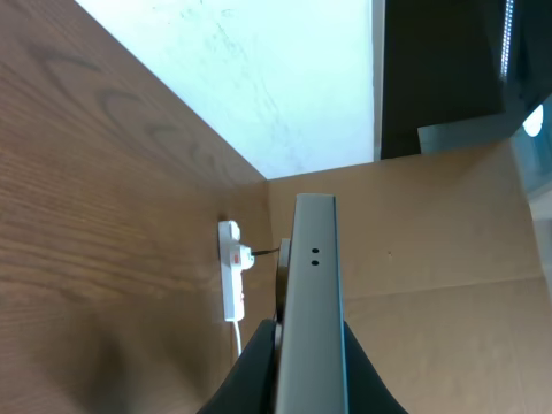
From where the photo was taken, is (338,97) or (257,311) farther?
(257,311)

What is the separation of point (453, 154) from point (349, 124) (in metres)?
0.409

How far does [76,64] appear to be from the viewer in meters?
0.456

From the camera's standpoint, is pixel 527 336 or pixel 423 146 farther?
pixel 423 146

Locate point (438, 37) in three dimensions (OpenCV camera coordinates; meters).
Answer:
(0.329, -0.343, 0.726)

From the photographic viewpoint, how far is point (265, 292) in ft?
3.503

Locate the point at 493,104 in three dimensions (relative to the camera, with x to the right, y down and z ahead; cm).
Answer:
(62.2, -29.4, 101.3)

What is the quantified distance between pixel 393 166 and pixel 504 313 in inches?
20.57

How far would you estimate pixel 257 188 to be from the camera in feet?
3.730

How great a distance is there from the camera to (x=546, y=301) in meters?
0.949

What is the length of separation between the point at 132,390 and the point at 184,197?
32.1 centimetres

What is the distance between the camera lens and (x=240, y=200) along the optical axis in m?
0.980

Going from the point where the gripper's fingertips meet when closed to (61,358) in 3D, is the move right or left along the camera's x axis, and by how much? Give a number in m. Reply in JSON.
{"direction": "left", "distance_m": 0.214}

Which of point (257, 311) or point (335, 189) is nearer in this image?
point (257, 311)

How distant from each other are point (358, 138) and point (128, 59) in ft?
2.020

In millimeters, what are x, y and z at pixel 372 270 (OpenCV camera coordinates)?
(289, 191, 1099)

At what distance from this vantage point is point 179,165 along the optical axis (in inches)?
26.69

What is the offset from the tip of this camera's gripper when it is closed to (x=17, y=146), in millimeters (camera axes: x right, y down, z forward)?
(-246, -90, 270)

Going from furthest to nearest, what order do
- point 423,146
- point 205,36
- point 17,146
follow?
1. point 423,146
2. point 205,36
3. point 17,146

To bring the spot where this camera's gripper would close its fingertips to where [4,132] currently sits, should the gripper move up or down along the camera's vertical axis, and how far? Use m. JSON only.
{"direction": "up", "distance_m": 0.100}

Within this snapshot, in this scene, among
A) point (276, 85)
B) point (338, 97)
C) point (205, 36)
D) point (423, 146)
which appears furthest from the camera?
point (423, 146)

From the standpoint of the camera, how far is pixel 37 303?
36.0 centimetres

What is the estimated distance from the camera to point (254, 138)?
37.17 inches

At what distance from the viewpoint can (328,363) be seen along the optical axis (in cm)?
6.9

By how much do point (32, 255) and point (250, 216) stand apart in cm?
69.2

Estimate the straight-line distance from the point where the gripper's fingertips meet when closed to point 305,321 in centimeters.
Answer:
2.0

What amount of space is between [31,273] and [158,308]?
0.215m
